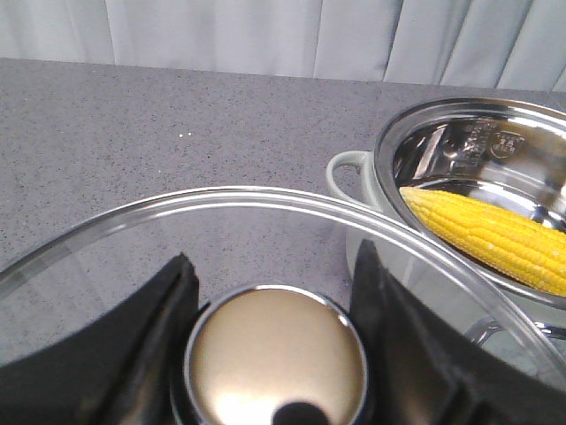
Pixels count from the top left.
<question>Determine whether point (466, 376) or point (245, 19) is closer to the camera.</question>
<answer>point (466, 376)</answer>
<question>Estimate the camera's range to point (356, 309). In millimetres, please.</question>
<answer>121 mm</answer>
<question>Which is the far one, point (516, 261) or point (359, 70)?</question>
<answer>point (359, 70)</answer>
